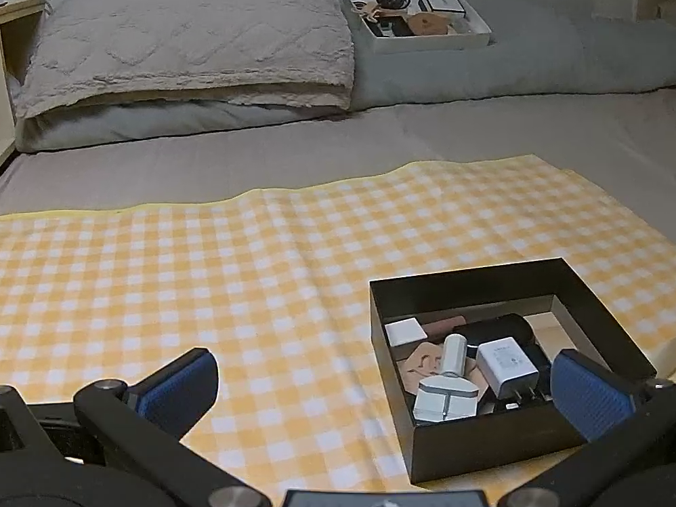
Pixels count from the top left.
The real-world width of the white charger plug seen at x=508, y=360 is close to 0.038 meters.
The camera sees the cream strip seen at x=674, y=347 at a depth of 0.419 meters.
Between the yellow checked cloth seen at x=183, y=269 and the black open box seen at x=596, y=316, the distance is 0.454 meters.
